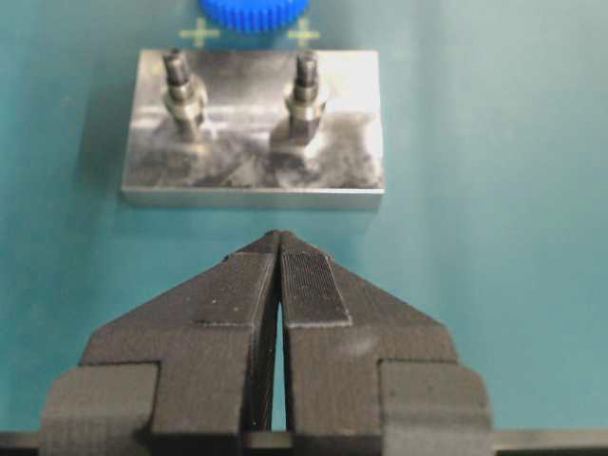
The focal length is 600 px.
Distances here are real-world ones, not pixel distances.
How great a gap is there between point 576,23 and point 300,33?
6.77 inches

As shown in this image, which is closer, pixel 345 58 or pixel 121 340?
pixel 121 340

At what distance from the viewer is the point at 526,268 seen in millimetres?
308

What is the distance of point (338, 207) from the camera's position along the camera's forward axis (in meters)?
0.32

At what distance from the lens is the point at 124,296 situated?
1.000 ft

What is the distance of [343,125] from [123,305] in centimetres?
14.8

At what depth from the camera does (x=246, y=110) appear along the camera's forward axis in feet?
1.08

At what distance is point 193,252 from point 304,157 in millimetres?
76

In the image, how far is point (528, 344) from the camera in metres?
0.29

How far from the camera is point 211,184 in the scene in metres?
0.31

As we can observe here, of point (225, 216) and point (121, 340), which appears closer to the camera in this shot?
point (121, 340)

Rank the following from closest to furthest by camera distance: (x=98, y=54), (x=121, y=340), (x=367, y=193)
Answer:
(x=121, y=340) → (x=367, y=193) → (x=98, y=54)

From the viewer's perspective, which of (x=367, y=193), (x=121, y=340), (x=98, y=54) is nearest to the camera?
(x=121, y=340)

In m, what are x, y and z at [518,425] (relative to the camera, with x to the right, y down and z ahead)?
(0.103, 0.092, 0.276)

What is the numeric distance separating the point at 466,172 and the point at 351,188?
70 mm

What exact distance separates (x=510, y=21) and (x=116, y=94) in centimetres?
24.6

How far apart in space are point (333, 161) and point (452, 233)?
0.07m

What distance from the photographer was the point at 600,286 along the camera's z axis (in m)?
0.30

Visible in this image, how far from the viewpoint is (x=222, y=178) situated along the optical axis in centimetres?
31.2

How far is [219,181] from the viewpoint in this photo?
311 millimetres

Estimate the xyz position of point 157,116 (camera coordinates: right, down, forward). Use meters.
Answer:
(-0.074, -0.059, 0.328)

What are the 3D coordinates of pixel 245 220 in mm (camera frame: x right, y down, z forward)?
(-25, -2, 321)

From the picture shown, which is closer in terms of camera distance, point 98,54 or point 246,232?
point 246,232
